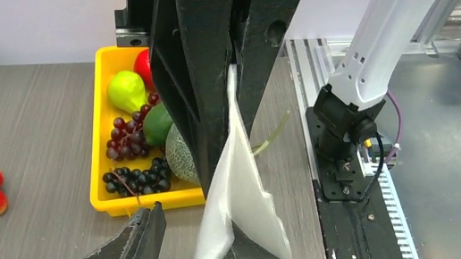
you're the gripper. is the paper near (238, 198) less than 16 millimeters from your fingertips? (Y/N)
N.

